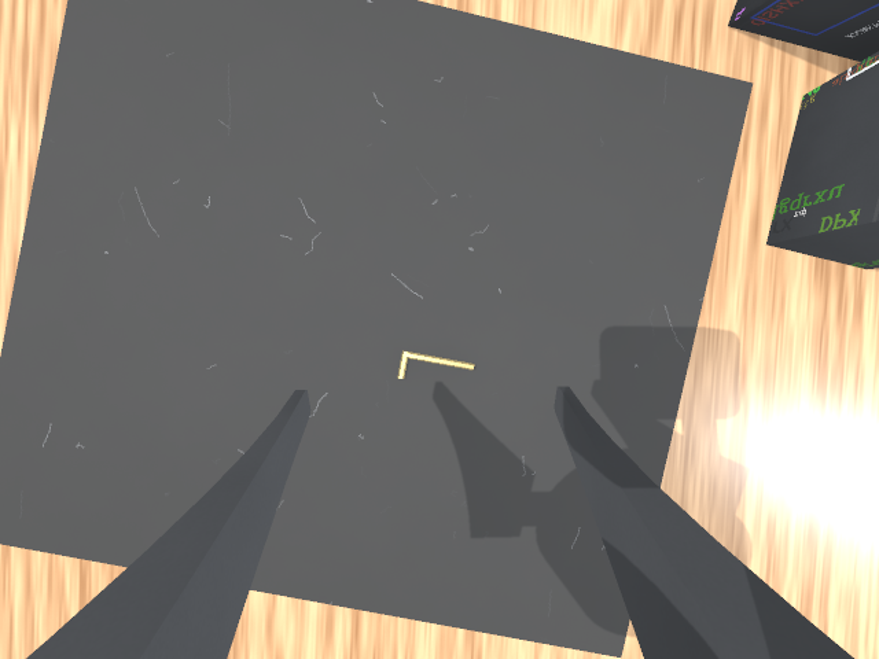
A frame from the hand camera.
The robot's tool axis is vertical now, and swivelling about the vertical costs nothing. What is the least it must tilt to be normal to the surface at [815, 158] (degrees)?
90°
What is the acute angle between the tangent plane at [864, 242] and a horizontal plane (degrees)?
90°
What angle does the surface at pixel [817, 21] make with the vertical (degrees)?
15°
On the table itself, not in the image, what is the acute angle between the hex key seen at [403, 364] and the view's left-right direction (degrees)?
11°
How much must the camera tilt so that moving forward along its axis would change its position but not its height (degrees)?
87°
